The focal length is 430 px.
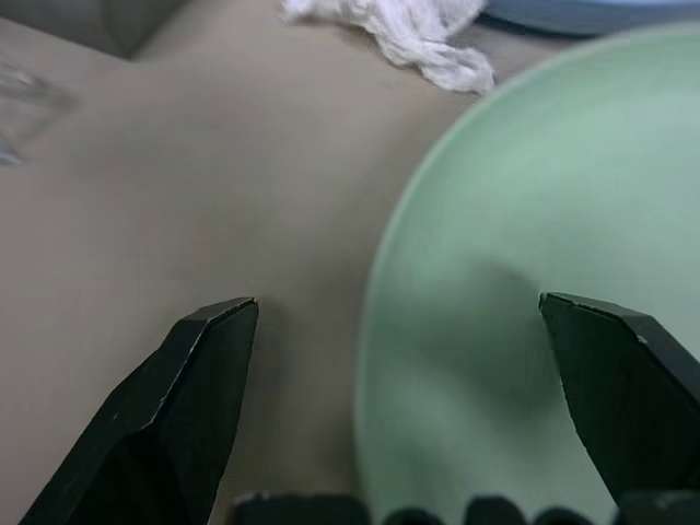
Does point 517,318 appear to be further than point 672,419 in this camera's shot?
Yes

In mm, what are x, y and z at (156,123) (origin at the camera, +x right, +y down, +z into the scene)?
(-57, -43, 130)

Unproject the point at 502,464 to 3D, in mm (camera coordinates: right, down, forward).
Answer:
(32, 41, 87)

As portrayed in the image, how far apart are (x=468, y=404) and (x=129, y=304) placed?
0.084 meters

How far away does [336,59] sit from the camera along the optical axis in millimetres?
152

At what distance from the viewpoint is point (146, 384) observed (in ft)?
0.209

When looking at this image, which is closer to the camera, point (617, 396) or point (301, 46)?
point (617, 396)

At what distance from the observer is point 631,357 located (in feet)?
0.229

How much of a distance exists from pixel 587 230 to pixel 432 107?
63 mm

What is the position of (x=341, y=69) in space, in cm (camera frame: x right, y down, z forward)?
(-0.1, -6.7, 14.9)

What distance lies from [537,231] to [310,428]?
73mm

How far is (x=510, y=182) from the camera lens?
0.365ft

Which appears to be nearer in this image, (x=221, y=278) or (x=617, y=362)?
(x=617, y=362)

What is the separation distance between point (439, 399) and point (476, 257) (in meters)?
0.036

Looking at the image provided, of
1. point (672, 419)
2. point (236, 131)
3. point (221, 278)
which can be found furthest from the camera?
point (236, 131)

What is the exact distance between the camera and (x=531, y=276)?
10.9 centimetres

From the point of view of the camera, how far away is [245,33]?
155 mm

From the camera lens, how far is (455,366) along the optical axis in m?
0.101

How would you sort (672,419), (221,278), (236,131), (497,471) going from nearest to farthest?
(672,419)
(497,471)
(221,278)
(236,131)

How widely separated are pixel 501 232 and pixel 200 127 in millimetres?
93

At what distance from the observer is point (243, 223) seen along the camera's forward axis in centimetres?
11.5

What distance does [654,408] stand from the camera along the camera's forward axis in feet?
0.213
